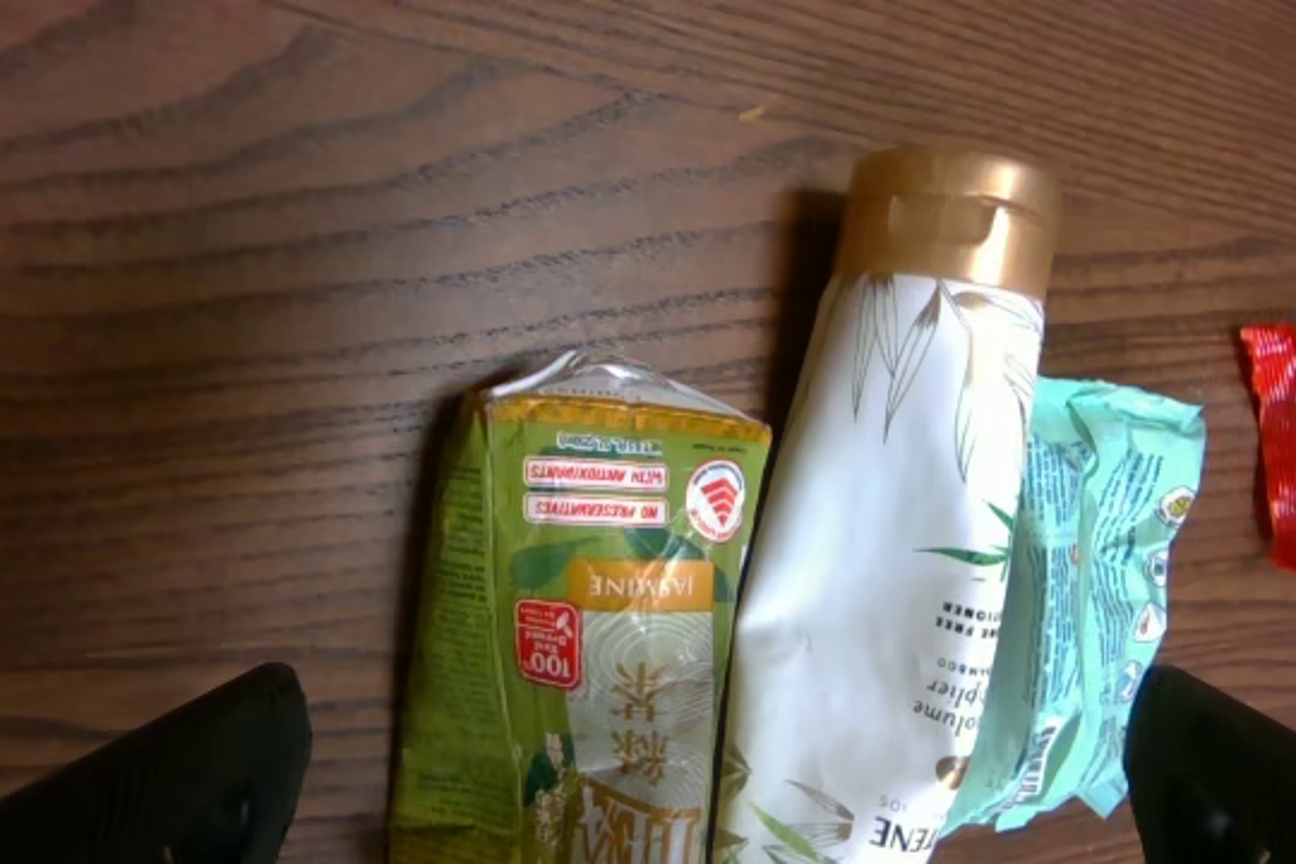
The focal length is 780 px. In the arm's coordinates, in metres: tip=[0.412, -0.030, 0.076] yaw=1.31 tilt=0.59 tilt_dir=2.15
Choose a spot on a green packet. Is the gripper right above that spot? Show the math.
Green packet: at (1114, 447)
Going straight down, the gripper lands at: (601, 627)
Error right in the image ≈ 0.145 m
Error up in the image ≈ 0.029 m
Image right, in the arm's axes = (cos(yaw), sin(yaw)) = (cos(1.31), sin(1.31)) = (0.258, 0.966)
Image up, in the arm's axes = (-sin(yaw), cos(yaw)) = (-0.966, 0.258)
Move = error right · image right + error up · image up = 0.145 · (0.258, 0.966) + 0.029 · (-0.966, 0.258) = (0.009, 0.148) m
Target = tip + move = (0.412, -0.030) + (0.009, 0.148) = (0.421, 0.118) m
Length of the move = √(0.009² + 0.148²) = 0.148 m
Lined up (within 0.02 m)? 0.148 ≥ 0.02, so no
